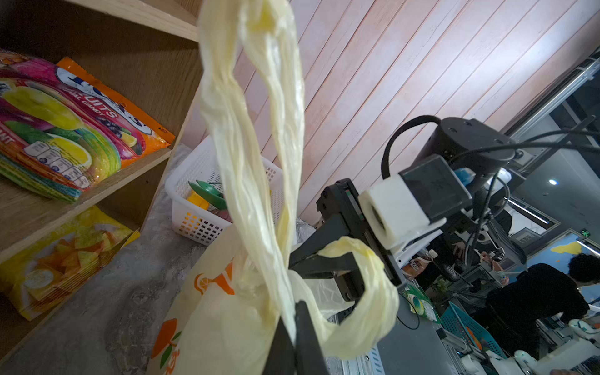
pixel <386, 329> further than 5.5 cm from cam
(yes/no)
Yes.

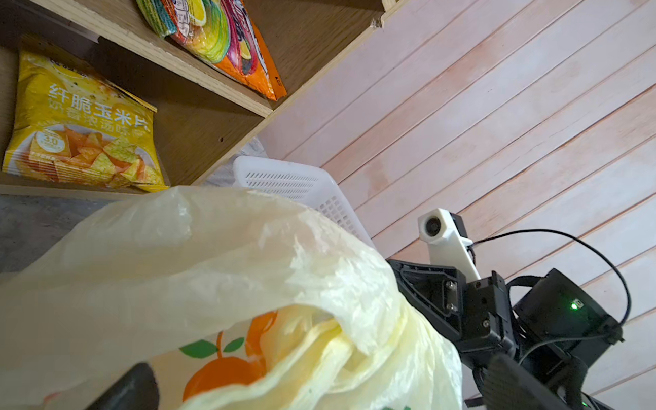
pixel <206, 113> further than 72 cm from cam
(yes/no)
No.

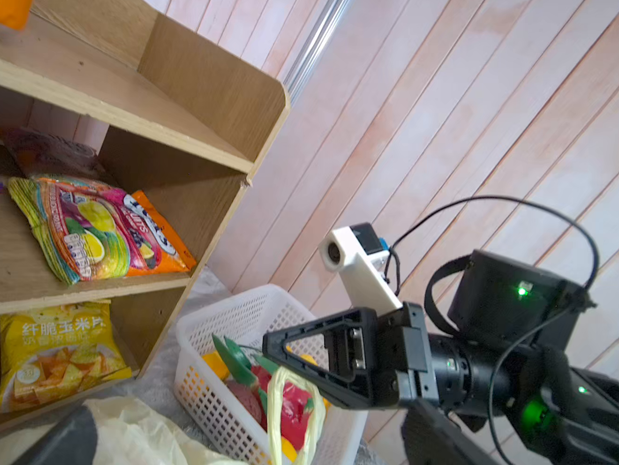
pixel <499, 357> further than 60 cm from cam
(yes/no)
No.

